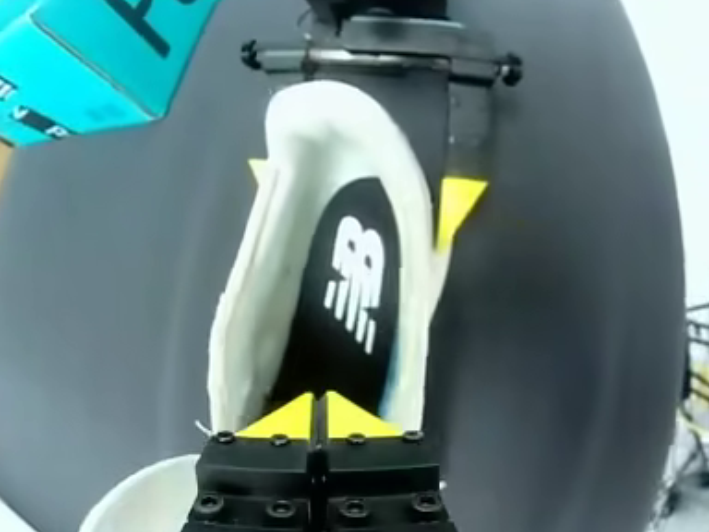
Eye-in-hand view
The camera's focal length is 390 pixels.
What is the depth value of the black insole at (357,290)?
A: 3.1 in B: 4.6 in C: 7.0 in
C: 7.0 in
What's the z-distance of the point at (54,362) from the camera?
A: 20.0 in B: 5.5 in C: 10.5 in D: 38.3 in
C: 10.5 in
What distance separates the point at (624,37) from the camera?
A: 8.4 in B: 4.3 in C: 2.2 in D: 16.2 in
A: 8.4 in
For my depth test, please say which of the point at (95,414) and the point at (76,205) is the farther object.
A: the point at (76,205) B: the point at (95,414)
A: the point at (76,205)
